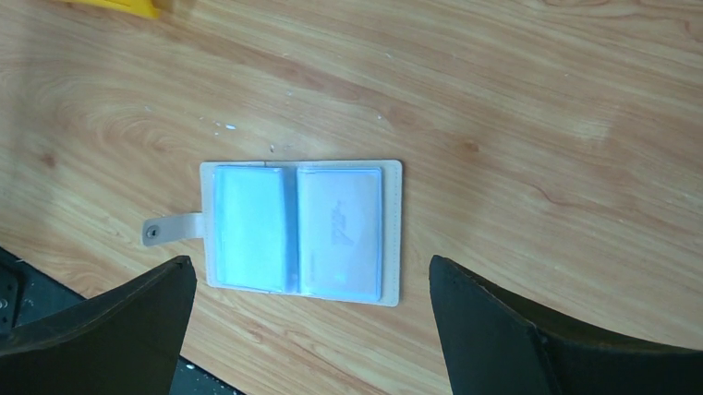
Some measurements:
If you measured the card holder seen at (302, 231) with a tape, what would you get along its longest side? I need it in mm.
191
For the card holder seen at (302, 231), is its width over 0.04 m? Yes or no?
Yes
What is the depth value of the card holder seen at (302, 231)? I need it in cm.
29.6
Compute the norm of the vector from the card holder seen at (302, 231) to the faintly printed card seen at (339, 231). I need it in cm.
2.8
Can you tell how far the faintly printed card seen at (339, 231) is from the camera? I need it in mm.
287
